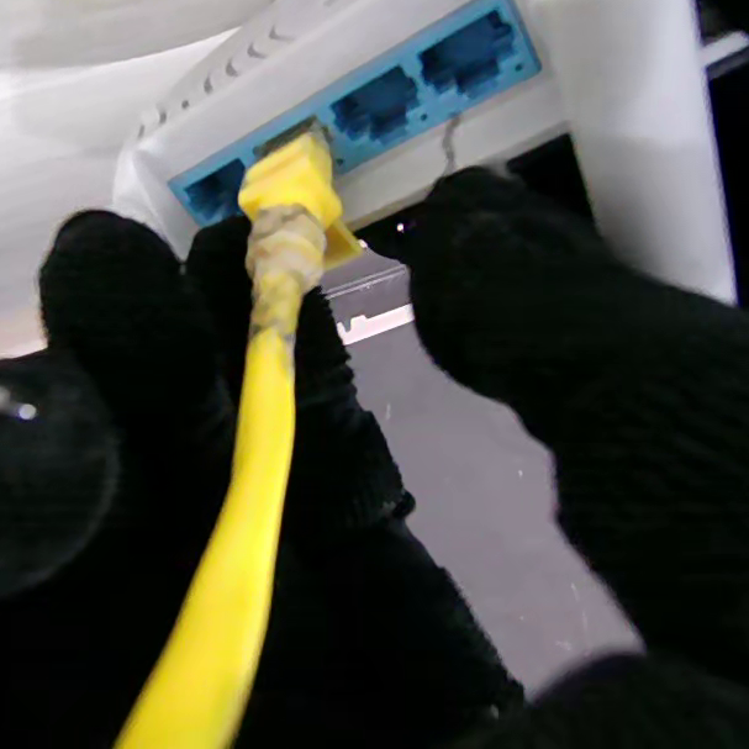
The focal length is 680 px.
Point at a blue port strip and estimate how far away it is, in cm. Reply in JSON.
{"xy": [464, 59], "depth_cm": 11.4}
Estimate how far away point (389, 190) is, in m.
0.130
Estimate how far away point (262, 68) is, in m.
0.126
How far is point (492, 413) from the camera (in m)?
0.476
